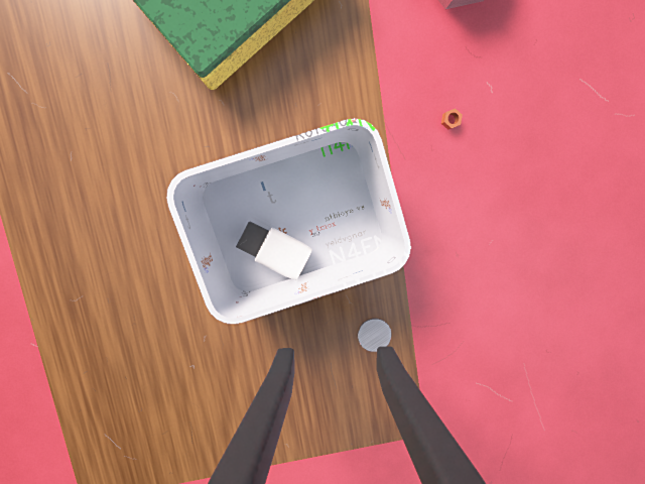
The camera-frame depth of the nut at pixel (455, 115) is 199 mm.
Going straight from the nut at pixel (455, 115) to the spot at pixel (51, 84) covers 222 mm.
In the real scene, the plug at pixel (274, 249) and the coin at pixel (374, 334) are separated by 82 mm, point to point.
